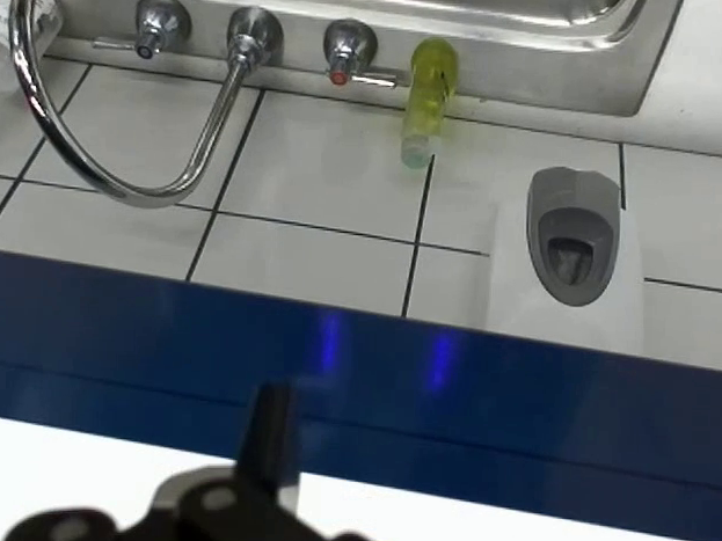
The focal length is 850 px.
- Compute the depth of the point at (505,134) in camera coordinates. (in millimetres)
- 948 mm.
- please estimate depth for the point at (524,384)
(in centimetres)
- 30.8 cm.
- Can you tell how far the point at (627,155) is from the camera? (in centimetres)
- Approximately 93.5 cm.
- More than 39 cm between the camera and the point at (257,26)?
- Yes.
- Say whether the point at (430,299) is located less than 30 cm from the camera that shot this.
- No.
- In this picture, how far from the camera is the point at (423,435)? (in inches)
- About 11.4 in.
